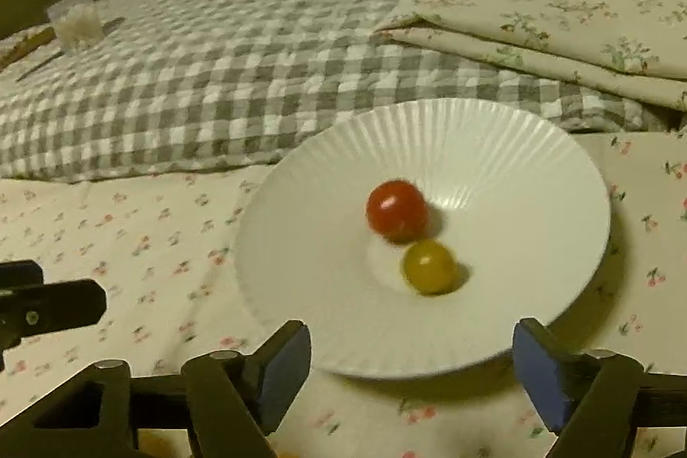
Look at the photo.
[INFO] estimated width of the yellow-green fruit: 29mm
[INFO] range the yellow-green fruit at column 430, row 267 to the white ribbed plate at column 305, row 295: 69mm
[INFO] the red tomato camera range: 303mm
